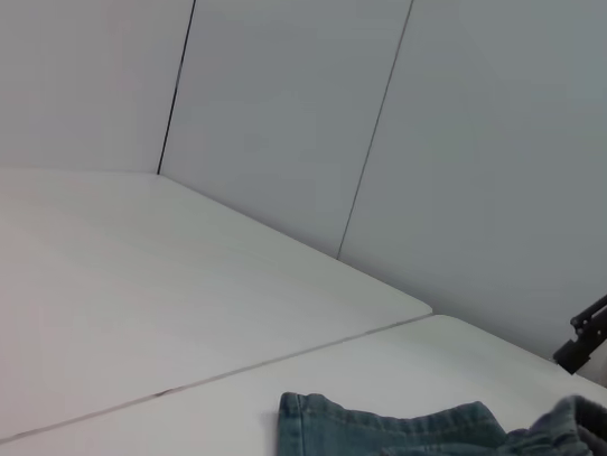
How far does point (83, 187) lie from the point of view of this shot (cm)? The depth is 102.6 centimeters.
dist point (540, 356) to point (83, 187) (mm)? Estimated: 684 millimeters.
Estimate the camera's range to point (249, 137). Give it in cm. Around 110.8 centimeters.
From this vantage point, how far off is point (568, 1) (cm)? 81.6 centimeters, roughly.
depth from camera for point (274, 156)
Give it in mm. It's about 1082 millimeters away.
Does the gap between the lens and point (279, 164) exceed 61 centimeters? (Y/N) Y
